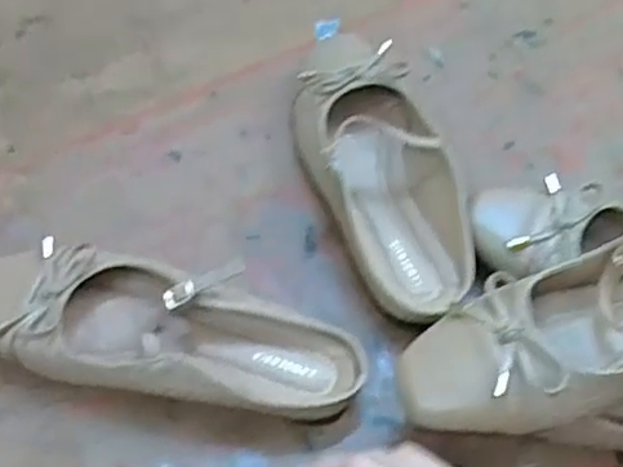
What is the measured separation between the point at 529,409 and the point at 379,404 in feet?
0.344

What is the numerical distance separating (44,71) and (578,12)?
18.15 inches

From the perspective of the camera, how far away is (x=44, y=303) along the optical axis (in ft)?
1.468

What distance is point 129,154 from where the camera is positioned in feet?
1.873

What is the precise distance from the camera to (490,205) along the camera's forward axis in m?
0.501

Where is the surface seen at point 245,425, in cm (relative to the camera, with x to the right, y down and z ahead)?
(-3.9, 11.2, 44.8)

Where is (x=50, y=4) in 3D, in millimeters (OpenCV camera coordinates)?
(-235, -207, 683)

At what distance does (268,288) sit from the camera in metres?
0.504

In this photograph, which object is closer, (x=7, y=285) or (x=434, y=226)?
(x=7, y=285)

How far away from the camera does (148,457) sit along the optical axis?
0.440 meters

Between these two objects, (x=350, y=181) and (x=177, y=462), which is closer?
(x=177, y=462)

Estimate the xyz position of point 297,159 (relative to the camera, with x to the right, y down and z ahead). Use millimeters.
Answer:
(-10, -54, 556)

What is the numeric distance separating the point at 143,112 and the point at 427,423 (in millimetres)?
339

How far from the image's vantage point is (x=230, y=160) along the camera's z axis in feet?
1.843

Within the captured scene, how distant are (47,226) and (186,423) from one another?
0.597 ft

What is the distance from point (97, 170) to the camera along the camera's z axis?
561 millimetres

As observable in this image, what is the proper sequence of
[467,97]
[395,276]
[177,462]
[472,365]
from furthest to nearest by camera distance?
[467,97]
[395,276]
[177,462]
[472,365]

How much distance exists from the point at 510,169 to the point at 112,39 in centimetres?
35.1

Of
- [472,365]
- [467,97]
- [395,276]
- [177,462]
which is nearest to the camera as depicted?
[472,365]

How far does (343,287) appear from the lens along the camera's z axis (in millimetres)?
504

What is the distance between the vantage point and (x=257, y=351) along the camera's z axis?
0.461 m

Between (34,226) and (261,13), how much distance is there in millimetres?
289

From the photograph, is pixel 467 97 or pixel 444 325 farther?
pixel 467 97
